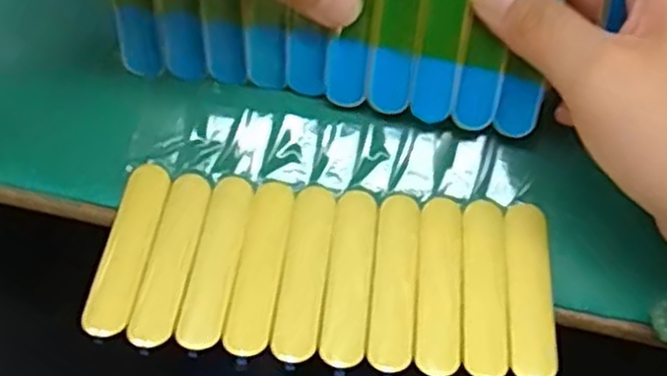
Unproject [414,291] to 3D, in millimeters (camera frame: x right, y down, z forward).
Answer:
(28, 35, 251)

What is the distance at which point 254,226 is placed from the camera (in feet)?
0.86

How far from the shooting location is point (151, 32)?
266mm

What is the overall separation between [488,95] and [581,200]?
0.171 feet

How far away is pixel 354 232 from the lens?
0.857 ft

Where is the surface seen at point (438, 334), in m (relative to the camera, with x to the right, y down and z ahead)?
(0.035, 0.048, 0.244)

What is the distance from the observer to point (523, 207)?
26.3 centimetres

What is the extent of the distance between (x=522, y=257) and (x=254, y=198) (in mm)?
96

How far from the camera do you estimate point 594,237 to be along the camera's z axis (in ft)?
0.87

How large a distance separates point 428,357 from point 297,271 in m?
0.05

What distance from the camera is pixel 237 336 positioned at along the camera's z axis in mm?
244

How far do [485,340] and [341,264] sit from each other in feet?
0.18

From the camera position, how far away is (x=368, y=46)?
25.6 centimetres

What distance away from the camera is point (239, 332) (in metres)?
0.24

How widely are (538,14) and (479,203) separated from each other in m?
0.07

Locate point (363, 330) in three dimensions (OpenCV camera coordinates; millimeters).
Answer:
(10, 46, 244)

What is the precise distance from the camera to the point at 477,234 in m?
0.26

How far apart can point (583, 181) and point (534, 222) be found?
0.02 metres
